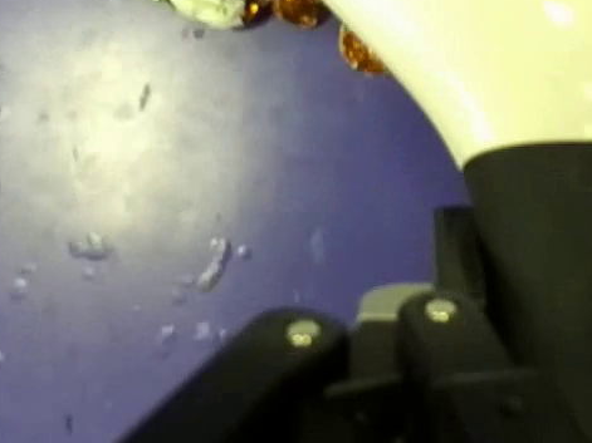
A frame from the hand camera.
- the surface at [492, 79] vs the surface at [194, 215] nearer: surface at [492, 79]
- the surface at [116, 101] distance from lens (millimeters): 277
- depth reading for the surface at [591, 217] (millimeters): 137
- the surface at [164, 203] observed depth (millimeters): 279
- depth at the surface at [425, 298] (millimeters): 129
